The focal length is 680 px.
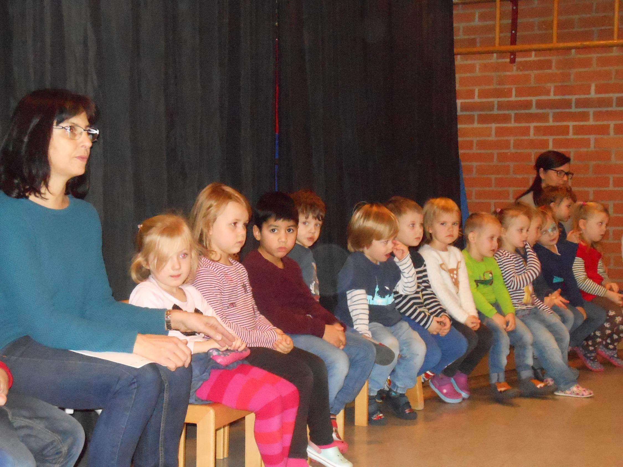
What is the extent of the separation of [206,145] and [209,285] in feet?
2.19

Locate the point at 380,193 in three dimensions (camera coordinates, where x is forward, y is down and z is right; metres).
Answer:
(4.12, -0.24, 0.42)

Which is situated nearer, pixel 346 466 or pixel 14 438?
pixel 14 438

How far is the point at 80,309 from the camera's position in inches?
81.9

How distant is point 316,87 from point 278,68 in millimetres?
298

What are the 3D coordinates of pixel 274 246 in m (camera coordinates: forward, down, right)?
(2.89, 0.06, -0.16)

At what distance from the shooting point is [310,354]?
2.65 m

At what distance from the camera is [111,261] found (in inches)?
98.3

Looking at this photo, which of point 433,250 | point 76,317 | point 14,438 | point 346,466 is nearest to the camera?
point 14,438

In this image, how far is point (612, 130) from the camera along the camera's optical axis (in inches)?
207

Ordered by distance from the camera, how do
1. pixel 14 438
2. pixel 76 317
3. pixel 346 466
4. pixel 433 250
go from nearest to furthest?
pixel 14 438 → pixel 76 317 → pixel 346 466 → pixel 433 250

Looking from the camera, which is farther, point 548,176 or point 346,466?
point 548,176

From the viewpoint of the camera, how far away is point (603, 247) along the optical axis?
206 inches

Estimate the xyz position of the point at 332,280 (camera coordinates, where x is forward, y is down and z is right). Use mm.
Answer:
(3582, 250, 109)

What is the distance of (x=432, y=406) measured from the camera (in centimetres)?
352

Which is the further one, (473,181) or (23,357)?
(473,181)

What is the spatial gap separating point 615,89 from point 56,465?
493 cm

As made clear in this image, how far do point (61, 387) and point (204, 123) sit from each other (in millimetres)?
1381

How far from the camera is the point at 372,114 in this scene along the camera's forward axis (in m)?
4.05

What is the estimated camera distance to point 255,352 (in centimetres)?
255

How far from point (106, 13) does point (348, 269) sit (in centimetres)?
160

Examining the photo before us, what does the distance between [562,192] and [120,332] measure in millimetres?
3599

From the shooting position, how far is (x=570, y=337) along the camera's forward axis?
4.34m
